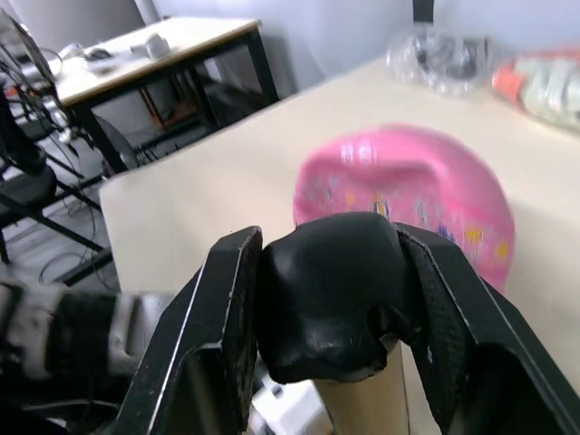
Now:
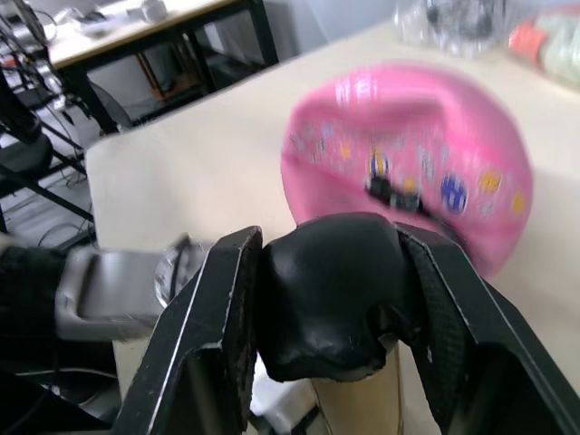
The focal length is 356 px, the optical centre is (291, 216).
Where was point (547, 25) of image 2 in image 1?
[526, 69]
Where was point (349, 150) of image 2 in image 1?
[353, 197]
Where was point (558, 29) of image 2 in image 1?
[535, 73]
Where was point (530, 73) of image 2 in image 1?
[513, 111]
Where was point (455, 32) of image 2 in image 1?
[443, 73]
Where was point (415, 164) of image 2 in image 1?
[412, 215]
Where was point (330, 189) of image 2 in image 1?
hidden
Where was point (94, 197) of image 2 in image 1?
[110, 234]
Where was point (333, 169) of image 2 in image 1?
hidden
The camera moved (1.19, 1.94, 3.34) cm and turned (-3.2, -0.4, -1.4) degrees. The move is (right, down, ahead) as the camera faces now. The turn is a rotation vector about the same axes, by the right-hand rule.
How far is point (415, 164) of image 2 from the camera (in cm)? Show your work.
Match in image 1: (412, 215)
Lens distortion: small
With the camera's turn undone = (412, 215) rotated by (3.2, 0.4, 1.4) degrees = (415, 198)
Disparity in y = 198 − 164 = 34 px
Pixels from centre = 198 − 216 = -18 px
Depth = (focal length × move down − pixels from centre × move ahead) / disparity = (356 × 1.94 − (-18) × 3.34) / 34 = (690.64 − (-60.12)) / 34 = 750.76 / 34 = 22.1 cm
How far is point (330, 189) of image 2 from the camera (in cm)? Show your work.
Match in image 1: hidden, so can't triangulate
Depth ≈ 26.3 cm
